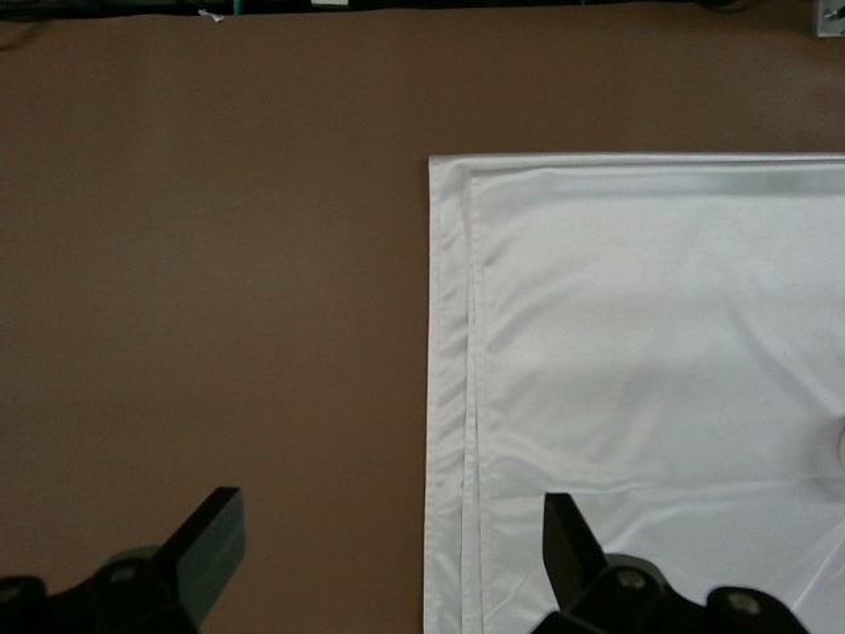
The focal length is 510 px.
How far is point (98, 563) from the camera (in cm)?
57.1
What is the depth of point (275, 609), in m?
0.574
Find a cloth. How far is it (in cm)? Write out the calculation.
Position in the image: (638, 333)
Opposite edges: (634, 156), (634, 554)
Apparent size = 554 - 156 = 398 px
Real size ≈ 43.3 cm
Distance from the camera = focal length × real size / apparent size = 510 × 43.3 / 398 = 55.5 cm
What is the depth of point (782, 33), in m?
0.528
